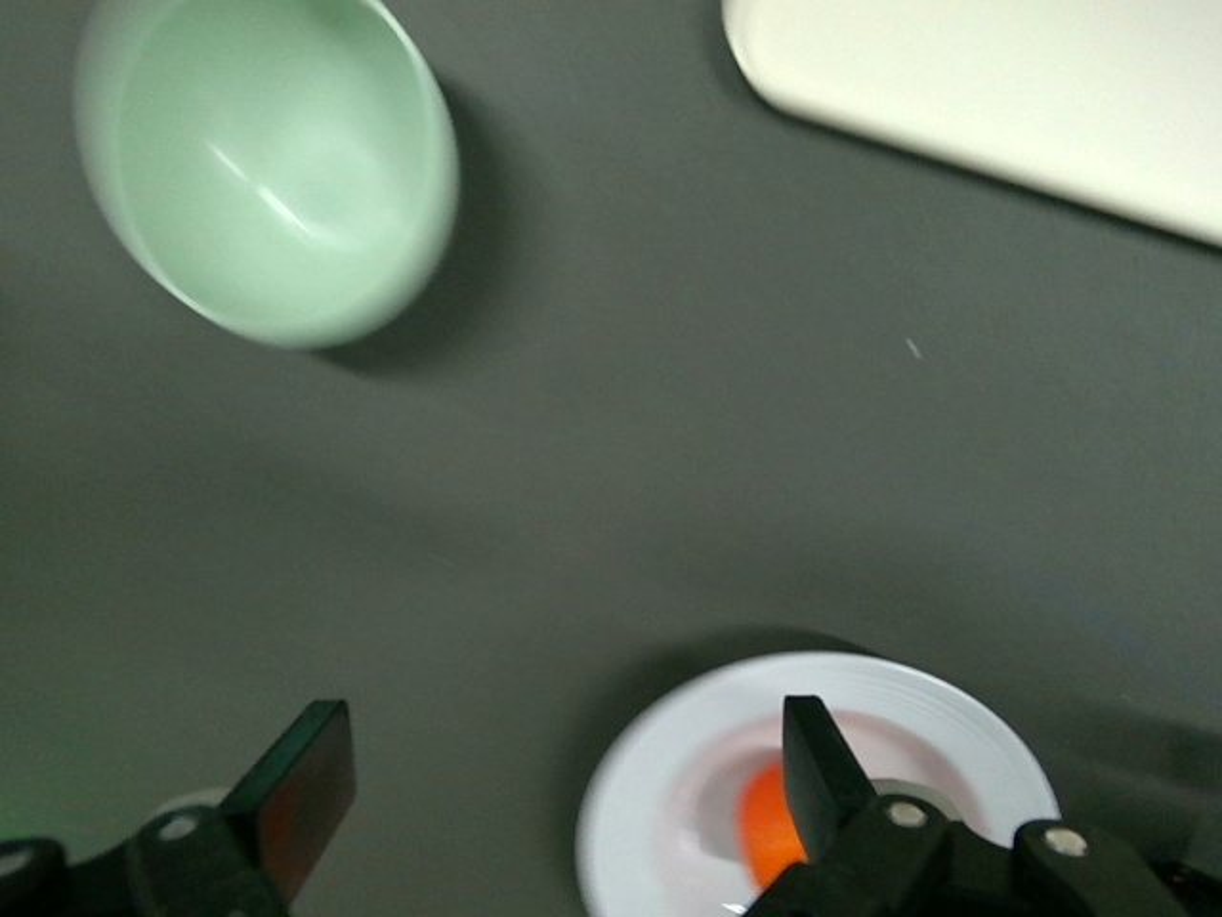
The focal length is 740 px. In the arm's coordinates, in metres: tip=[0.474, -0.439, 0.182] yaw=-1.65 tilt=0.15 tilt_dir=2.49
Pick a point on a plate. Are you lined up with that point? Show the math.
Plate: pixel (657, 820)
Going straight down, the gripper lands at: (626, 514)
Offset right in the image: about 0.014 m
Offset up in the image: about -0.148 m
Image right, in the arm's axes = (cos(yaw), sin(yaw)) = (cos(-1.65), sin(-1.65)) = (-0.079, -0.997)
Image up, in the arm's axes = (-sin(yaw), cos(yaw)) = (0.997, -0.079)
Move = offset right * image right + offset up * image up = 0.014 * (-0.079, -0.997) + (-0.148) * (0.997, -0.079) = (-0.149, -0.002) m
Goal = tip + move = (0.474, -0.439) + (-0.149, -0.002) = (0.325, -0.441) m
Distance to move = sqrt((-0.149)^2 + (-0.002)^2) = 0.149 m
Lined up (within 0.02 m)? 0.149 >= 0.02, so no
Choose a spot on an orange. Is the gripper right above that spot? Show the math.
Orange: pixel (764, 824)
Going straight down, the gripper lands at: (626, 514)
Offset right in the image: about 0.062 m
Offset up in the image: about -0.126 m
Image right, in the arm's axes = (cos(yaw), sin(yaw)) = (cos(-1.65), sin(-1.65)) = (-0.079, -0.997)
Image up, in the arm's axes = (-sin(yaw), cos(yaw)) = (0.997, -0.079)
Move = offset right * image right + offset up * image up = 0.062 * (-0.079, -0.997) + (-0.126) * (0.997, -0.079) = (-0.131, -0.052) m
Goal = tip + move = (0.474, -0.439) + (-0.131, -0.052) = (0.343, -0.491) m
Distance to move = sqrt((-0.131)^2 + (-0.052)^2) = 0.141 m
Lined up (within 0.02 m)? 0.141 >= 0.02, so no
